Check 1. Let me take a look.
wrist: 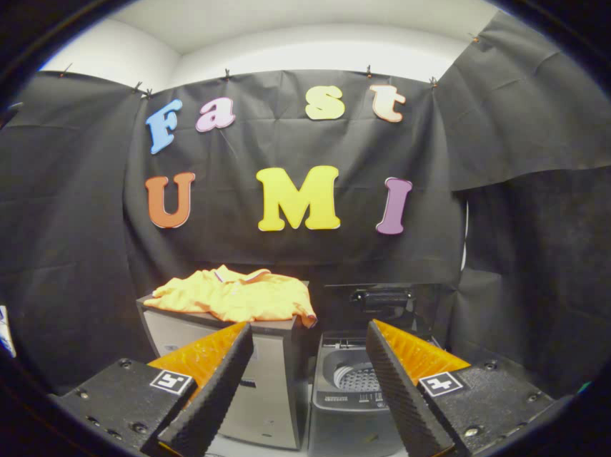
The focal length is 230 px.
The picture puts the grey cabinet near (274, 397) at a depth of 409 millimetres.
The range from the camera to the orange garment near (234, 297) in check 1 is 495 millimetres.
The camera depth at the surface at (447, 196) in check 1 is 906 millimetres.
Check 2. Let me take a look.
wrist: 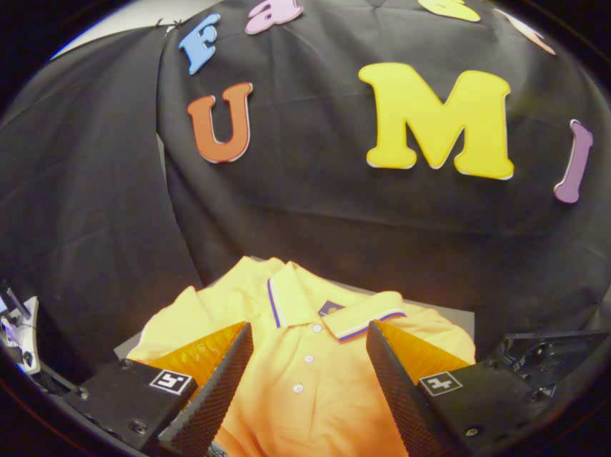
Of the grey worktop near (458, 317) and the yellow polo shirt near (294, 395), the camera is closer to the yellow polo shirt.
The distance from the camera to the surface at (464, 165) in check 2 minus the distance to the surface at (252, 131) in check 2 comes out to -212 millimetres.
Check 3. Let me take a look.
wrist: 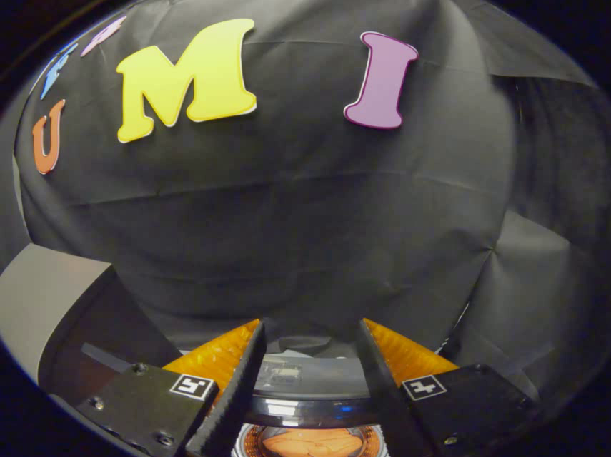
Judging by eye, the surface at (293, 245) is 603 millimetres from the camera.
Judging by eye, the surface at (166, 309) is 768 millimetres from the camera.
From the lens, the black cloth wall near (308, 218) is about 555 millimetres away.
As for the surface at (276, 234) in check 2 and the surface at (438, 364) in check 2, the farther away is the surface at (276, 234) in check 2.
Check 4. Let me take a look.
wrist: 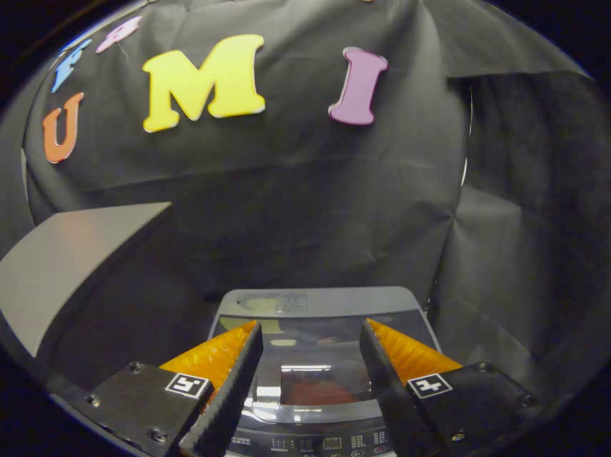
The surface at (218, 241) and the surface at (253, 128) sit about 435 millimetres from each other.
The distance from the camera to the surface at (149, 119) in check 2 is 702 millimetres.
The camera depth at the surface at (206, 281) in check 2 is 1051 millimetres.
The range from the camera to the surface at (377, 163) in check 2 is 523 millimetres.
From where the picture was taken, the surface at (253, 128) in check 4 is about 554 millimetres away.
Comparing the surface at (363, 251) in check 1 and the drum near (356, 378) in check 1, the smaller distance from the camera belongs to the drum near (356, 378) in check 1.
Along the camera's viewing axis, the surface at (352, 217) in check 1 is 996 millimetres out.
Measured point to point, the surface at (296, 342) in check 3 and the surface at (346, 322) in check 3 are 317 millimetres apart.
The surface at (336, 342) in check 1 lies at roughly 624 millimetres from the camera.
